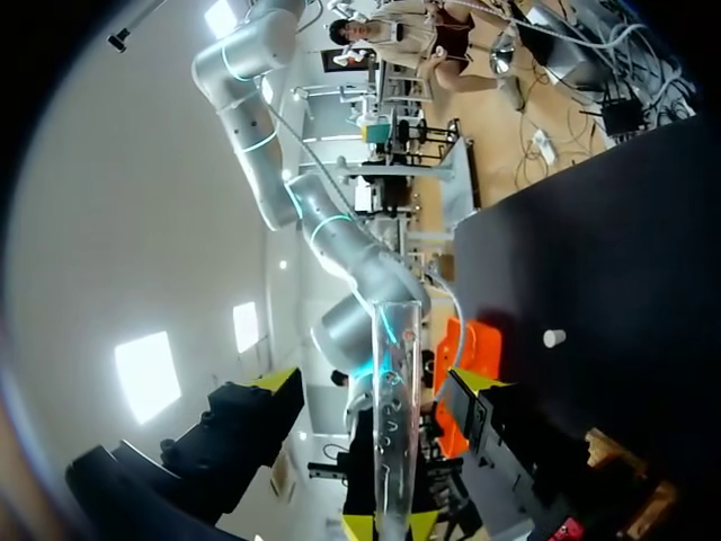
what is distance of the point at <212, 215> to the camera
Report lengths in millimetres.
2140 millimetres
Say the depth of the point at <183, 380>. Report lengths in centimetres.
150.1 centimetres
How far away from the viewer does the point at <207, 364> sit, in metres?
1.941 metres
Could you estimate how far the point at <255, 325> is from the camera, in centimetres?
315.5 centimetres
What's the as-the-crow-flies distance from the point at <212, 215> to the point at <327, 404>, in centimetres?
503.3 centimetres
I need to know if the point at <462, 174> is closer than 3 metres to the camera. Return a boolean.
true
